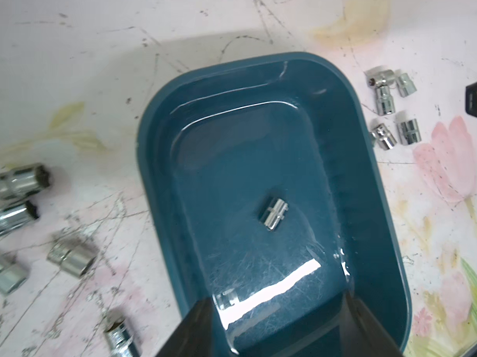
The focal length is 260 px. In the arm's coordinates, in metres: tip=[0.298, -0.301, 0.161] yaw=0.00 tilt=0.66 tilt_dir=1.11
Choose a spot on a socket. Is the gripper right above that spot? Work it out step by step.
Socket: at (273, 213)
Spot straight below the gripper: (224, 246)
Gap right in the picture ~ 0.041 m
Gap up in the picture ~ 0.027 m
Picture right, in the arm's axes = (cos(yaw), sin(yaw)) = (cos(0.00), sin(0.00)) = (1.000, 0.000)
Picture up, in the arm's axes = (-sin(yaw), cos(yaw)) = (0.000, 1.000)
Move = gap right * picture right + gap up * picture up = 0.041 * (1.000, 0.000) + 0.027 * (0.000, 1.000) = (0.041, 0.027) m
Goal = tip + move = (0.298, -0.301) + (0.041, 0.027) = (0.339, -0.274) m
Length of the move = sqrt(0.041**2 + 0.027**2) = 0.049 m
Lined up (within 0.02 m)? 0.049 >= 0.02, so no
